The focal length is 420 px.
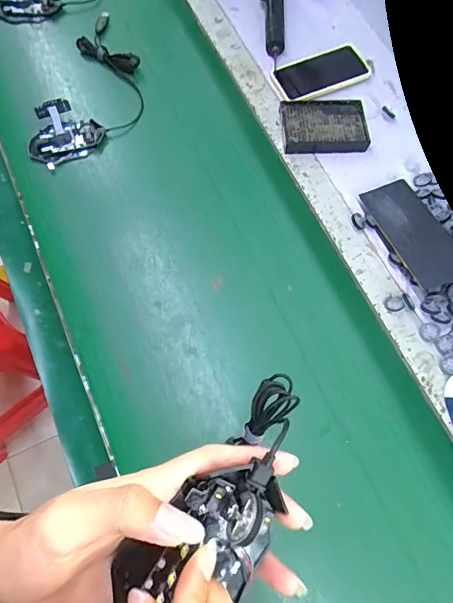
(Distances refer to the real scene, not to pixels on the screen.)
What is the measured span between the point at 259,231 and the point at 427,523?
431 mm

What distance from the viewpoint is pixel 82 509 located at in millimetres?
182

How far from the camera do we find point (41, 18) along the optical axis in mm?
739

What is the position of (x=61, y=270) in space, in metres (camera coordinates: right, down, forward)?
(-0.234, -0.044, 0.600)

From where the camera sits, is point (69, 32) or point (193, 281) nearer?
point (193, 281)

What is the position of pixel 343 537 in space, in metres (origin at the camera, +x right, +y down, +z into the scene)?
(0.139, 0.282, 0.504)

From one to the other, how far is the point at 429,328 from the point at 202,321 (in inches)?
12.28

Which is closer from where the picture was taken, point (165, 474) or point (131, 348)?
point (165, 474)

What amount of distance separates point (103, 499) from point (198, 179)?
1.747 feet

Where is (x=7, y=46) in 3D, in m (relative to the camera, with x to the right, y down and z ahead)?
(-0.384, -0.448, 0.740)

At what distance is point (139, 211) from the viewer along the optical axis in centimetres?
61.7

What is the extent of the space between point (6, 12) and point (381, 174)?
69.6 centimetres

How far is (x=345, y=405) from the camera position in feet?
1.84

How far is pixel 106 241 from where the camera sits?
0.60 metres

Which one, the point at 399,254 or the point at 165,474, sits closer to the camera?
the point at 165,474

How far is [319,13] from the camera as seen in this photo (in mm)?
771

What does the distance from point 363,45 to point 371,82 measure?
0.10 meters

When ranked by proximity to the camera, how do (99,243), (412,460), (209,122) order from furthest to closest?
(209,122) → (99,243) → (412,460)

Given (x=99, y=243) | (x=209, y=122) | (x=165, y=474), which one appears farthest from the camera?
(x=209, y=122)

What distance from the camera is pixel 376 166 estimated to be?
66.1 centimetres

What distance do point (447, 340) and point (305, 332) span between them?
191 millimetres

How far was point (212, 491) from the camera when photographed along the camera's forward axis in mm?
217

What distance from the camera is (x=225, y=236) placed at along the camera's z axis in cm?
61.7
